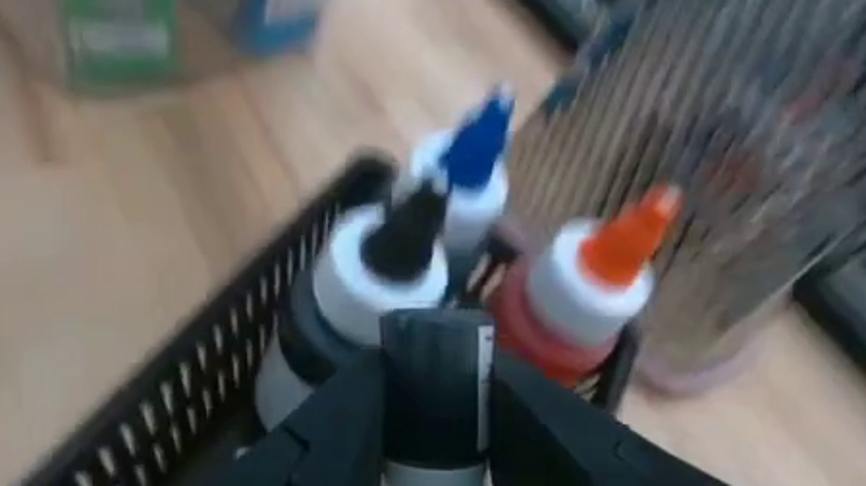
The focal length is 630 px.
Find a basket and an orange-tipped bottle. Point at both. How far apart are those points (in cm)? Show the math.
Basket: at (174, 419), depth ≈ 16.9 cm
Orange-tipped bottle: at (573, 292), depth ≈ 14.8 cm
Offset in the image plane ≈ 10.8 cm
Depth offset = 16.9 - 14.8 = 2.1 cm
Straight-line distance = √(offset in the image plane² + depth offset²) = √(10.8² + 2.1²) = 11.0 cm
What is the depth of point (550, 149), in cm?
26.7
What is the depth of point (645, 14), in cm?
22.3
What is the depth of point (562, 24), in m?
0.41
